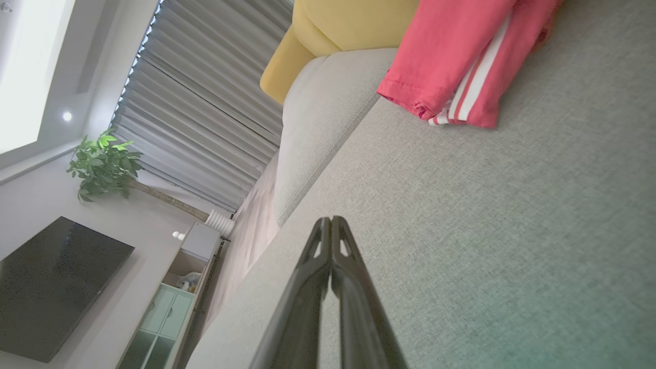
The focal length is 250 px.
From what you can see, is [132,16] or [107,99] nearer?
[132,16]

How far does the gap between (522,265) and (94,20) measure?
3800 mm

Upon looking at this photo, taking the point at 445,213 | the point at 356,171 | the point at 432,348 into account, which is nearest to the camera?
the point at 432,348

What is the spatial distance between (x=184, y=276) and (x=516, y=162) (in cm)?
298.0

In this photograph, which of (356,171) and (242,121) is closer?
(356,171)

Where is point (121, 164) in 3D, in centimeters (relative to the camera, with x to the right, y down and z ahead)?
(-231.1, -44.7, 274.6)

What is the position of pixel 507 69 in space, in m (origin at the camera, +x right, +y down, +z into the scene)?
(0.116, -0.087, 0.159)

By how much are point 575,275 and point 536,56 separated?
0.154 metres

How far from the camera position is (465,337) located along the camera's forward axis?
0.415 feet

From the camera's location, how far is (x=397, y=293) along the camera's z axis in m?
0.169

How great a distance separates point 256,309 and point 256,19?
11.429 feet

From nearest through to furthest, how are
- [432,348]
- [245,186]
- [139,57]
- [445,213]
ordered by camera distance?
[432,348] → [445,213] → [139,57] → [245,186]

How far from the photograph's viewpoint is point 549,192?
0.410ft

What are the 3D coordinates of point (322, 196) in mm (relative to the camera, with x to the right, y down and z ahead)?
(-9, -11, 346)

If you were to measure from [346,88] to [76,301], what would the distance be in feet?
8.252

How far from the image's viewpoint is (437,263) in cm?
15.6

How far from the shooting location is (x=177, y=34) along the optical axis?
2.832 m

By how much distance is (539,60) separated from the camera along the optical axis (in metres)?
0.165

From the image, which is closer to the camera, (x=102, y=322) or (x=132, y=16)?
(x=102, y=322)

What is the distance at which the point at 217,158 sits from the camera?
11.796 feet

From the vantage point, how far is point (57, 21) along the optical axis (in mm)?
2034

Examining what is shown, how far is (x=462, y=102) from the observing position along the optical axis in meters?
0.177

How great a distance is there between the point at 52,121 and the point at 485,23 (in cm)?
404.4
